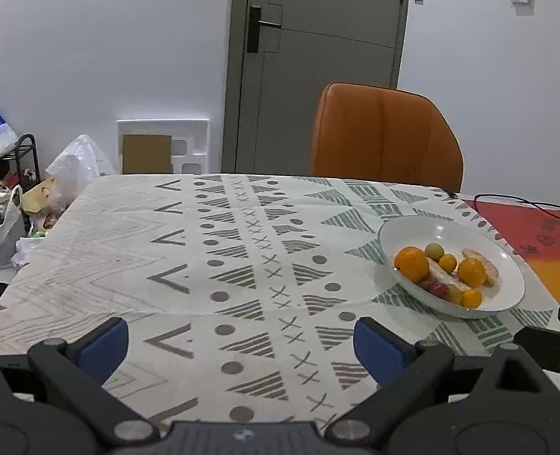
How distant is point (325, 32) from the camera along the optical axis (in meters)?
1.641

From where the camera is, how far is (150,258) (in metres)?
0.403

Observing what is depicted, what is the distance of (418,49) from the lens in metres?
1.594

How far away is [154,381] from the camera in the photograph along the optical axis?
26.5cm

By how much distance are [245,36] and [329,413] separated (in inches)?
66.89

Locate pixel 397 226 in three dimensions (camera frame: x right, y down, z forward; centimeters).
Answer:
(15.8, -0.1, 48.2)

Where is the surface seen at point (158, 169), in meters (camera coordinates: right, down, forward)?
(-0.596, -0.288, 1.756)

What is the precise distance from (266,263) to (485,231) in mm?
390

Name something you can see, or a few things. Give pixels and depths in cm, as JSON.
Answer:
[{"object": "orange chair", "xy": [386, 132], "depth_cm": 96.7}, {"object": "rack", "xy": [19, 151], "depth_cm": 148.7}, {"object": "white plate", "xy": [505, 265], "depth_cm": 43.7}]

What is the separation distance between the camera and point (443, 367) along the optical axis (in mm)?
83

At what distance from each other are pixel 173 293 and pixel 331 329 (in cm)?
16.1

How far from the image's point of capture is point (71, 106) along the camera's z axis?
156.1cm

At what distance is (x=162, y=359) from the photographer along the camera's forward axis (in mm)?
287

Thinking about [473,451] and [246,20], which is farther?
[246,20]

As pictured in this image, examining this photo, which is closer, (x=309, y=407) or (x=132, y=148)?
(x=309, y=407)

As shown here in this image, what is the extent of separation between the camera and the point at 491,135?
3.916 ft

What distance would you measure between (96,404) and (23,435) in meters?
0.018

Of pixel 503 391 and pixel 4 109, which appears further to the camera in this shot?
pixel 4 109
